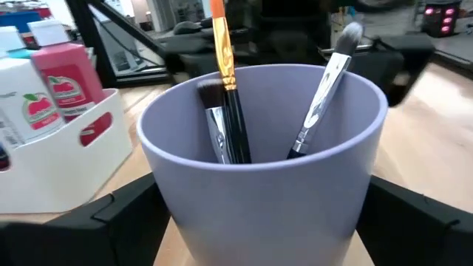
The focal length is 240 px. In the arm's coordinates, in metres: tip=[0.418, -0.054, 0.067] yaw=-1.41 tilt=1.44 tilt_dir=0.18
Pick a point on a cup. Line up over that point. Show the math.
Cup: pixel (258, 184)
Where the gripper would land: (259, 175)
Gap right in the image ≈ 0.000 m
Gap up in the image ≈ -0.045 m
Image right, in the arm's axes = (cos(yaw), sin(yaw)) = (cos(-1.41), sin(-1.41)) = (0.160, -0.987)
Image up, in the arm's axes = (-sin(yaw), cos(yaw)) = (0.987, 0.160)
Move = gap right * image right + gap up * image up = 0.000 * (0.160, -0.987) + (-0.045) * (0.987, 0.160) = (-0.044, -0.007) m
New position = tip + move = (0.418, -0.054) + (-0.044, -0.007) = (0.374, -0.061) m
Distance to move = sqrt((-0.044)^2 + (-0.007)^2) = 0.045 m
Lined up before moving (within 0.02 m)? 0.045 >= 0.02, so no
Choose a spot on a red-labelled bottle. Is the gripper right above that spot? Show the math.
Red-labelled bottle: pixel (66, 84)
Where the gripper would land: (259, 175)
Gap right in the image ≈ -0.185 m
Gap up in the image ≈ 0.154 m
Image right, in the arm's axes = (cos(yaw), sin(yaw)) = (cos(-1.41), sin(-1.41)) = (0.160, -0.987)
Image up, in the arm's axes = (-sin(yaw), cos(yaw)) = (0.987, 0.160)
Move = gap right * image right + gap up * image up = -0.185 * (0.160, -0.987) + 0.154 * (0.987, 0.160) = (0.122, 0.207) m
New position = tip + move = (0.418, -0.054) + (0.122, 0.207) = (0.540, 0.153) m
Distance to move = sqrt(0.122^2 + 0.207^2) = 0.240 m
Lined up (within 0.02 m)? 0.240 >= 0.02, so no
